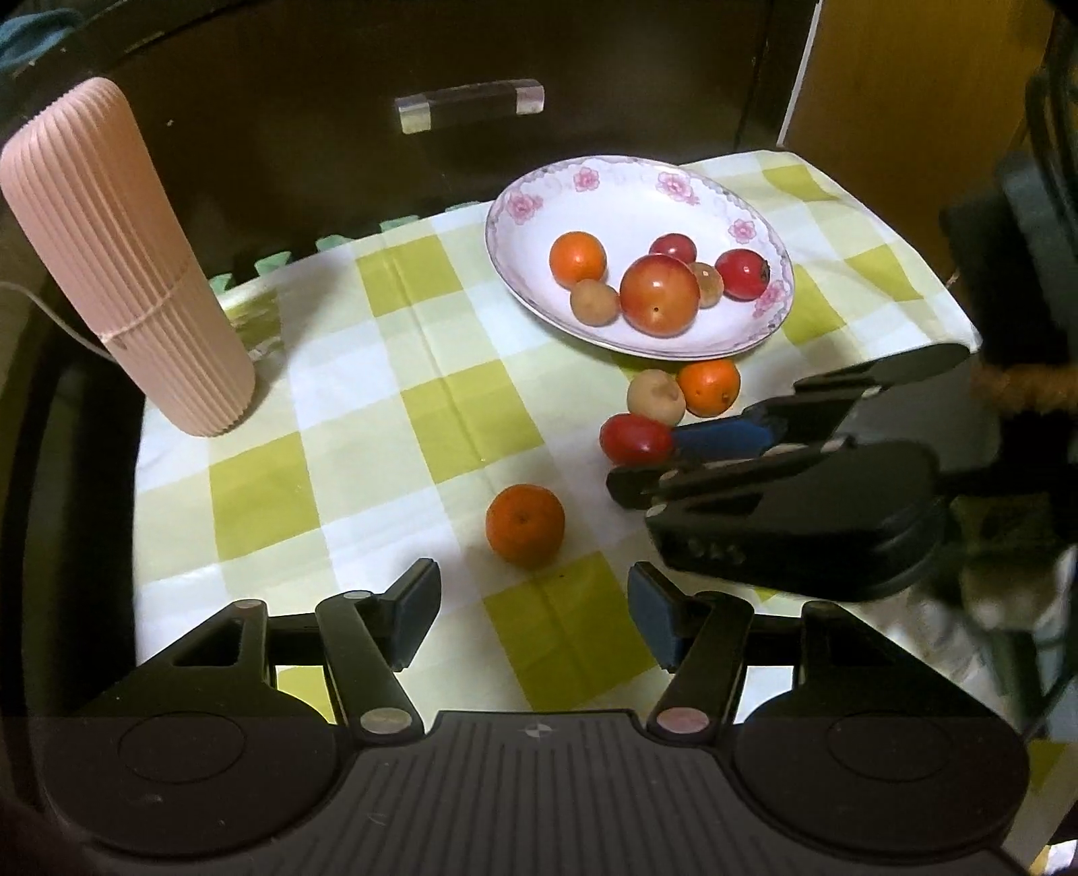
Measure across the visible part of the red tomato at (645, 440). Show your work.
Physical size ~ 3.3 cm
Edges: (599, 440), (672, 440)
Size in the image = 672 - 599 = 73 px
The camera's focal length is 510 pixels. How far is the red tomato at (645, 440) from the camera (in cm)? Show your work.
Distance from the camera = focal length * physical size / size in the image = 510 * 3.3 / 73 = 23.1 cm
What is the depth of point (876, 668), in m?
0.064
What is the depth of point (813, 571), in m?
0.097
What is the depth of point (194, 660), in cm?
6.8
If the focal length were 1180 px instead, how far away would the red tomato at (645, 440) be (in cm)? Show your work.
Distance from the camera = focal length * physical size / size in the image = 1180 * 3.3 / 73 = 53.3 cm
